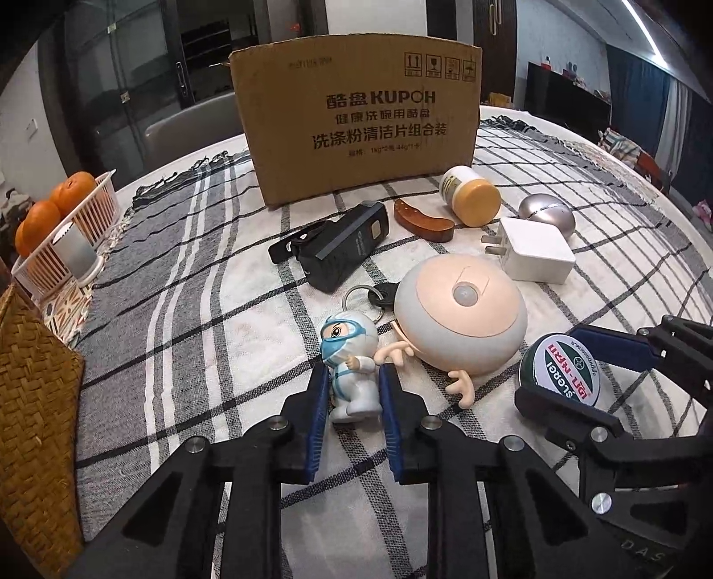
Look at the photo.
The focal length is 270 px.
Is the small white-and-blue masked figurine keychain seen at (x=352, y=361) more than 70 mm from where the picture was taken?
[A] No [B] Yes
B
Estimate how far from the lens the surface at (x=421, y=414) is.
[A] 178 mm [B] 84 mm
B
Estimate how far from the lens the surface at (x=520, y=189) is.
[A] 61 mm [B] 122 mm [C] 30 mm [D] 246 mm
D
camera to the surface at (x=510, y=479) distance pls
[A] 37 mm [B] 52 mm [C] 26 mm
B
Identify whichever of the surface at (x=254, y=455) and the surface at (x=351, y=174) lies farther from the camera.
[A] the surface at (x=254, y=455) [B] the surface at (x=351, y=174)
B
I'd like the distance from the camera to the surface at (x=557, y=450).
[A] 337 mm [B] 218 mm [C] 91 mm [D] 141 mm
C
